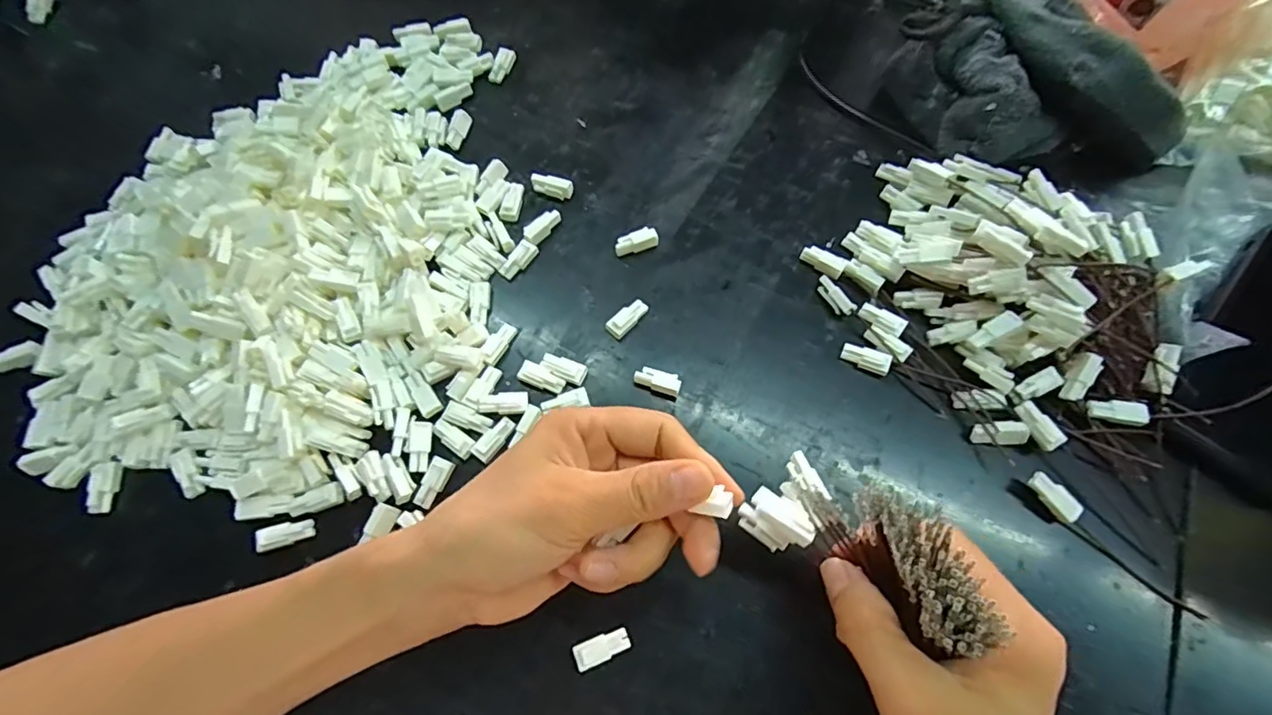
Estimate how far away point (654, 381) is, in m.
0.293
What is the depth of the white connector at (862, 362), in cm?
30.3
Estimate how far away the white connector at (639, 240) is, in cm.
33.1
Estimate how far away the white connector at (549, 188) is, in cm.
34.7
